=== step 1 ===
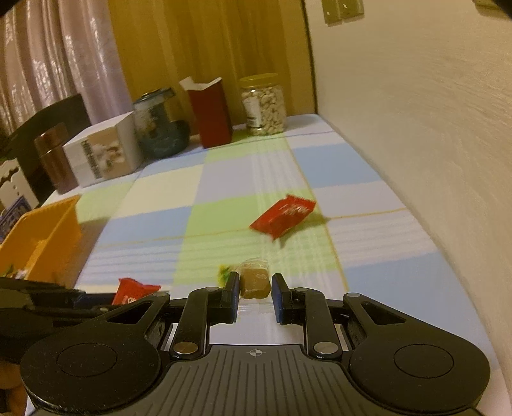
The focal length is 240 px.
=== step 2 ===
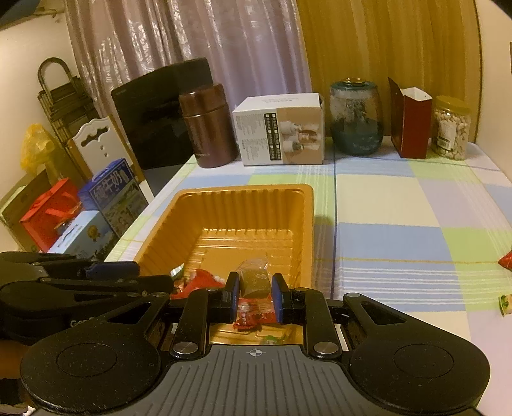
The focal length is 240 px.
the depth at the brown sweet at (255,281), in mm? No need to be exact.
Approximately 128mm.

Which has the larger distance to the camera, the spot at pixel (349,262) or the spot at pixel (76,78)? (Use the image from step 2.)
Farther: the spot at pixel (76,78)

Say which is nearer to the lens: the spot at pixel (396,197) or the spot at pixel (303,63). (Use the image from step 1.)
Pretty sure it's the spot at pixel (396,197).

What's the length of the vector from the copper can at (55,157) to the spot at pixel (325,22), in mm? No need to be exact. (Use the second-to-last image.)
~750mm

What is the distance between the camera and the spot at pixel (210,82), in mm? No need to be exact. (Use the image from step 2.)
Approximately 854mm.

